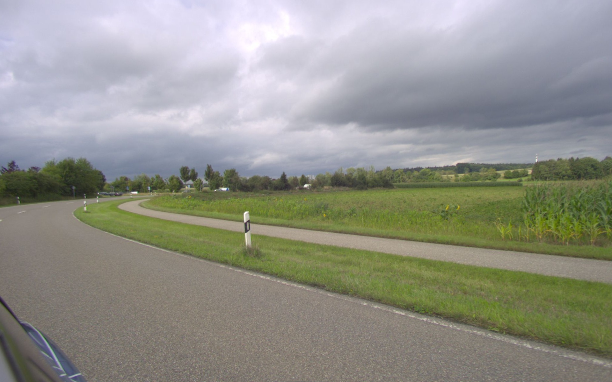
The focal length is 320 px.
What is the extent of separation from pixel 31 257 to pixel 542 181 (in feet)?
59.7

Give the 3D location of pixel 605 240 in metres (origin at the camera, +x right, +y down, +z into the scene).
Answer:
(8.19, 1.33, 8.56)

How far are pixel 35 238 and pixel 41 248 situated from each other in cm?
327

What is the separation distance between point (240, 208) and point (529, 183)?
15.3 metres

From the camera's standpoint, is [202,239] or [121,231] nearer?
[202,239]

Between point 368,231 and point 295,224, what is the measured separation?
4.65 metres

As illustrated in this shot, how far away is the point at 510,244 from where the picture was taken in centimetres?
909

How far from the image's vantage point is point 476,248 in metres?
8.90

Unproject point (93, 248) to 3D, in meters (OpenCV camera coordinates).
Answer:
(-6.48, 1.77, 9.91)

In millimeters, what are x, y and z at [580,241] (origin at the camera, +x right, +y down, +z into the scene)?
(7940, 1425, 9034)

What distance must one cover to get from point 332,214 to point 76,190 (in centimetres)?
7379

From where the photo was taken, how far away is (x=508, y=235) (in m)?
9.63

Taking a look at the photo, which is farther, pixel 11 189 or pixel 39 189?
pixel 39 189

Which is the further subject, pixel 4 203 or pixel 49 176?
pixel 49 176

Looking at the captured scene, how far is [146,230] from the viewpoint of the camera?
1472 cm

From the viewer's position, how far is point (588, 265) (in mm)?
6906

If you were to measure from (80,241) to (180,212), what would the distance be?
1642cm

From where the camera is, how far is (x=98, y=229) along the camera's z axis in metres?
15.4

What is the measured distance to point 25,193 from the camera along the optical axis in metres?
51.5

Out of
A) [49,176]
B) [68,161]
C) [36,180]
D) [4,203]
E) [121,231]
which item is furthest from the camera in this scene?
[68,161]

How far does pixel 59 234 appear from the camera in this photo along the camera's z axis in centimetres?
1378

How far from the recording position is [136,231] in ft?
46.1

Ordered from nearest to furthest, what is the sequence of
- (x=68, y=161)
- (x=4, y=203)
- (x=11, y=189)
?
(x=4, y=203), (x=11, y=189), (x=68, y=161)
